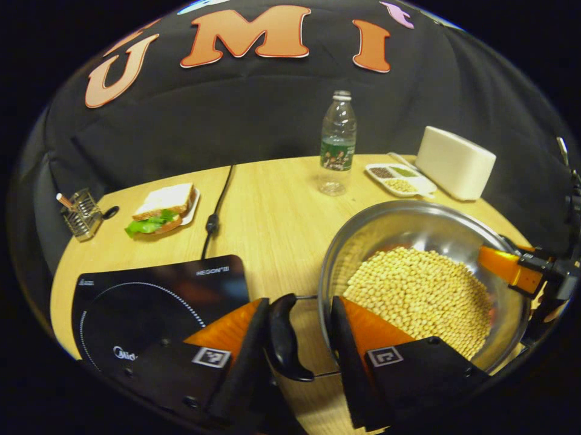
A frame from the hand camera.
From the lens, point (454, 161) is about 0.327 m away.
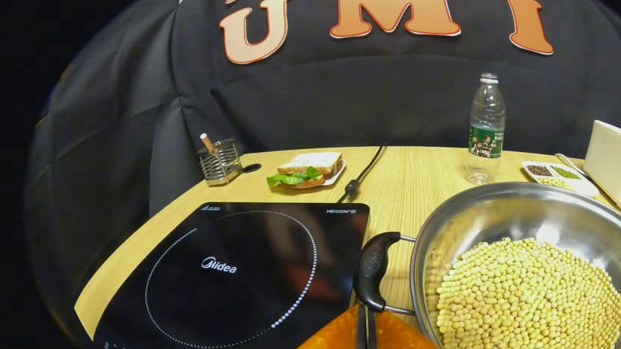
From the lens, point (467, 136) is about 0.551 m away.
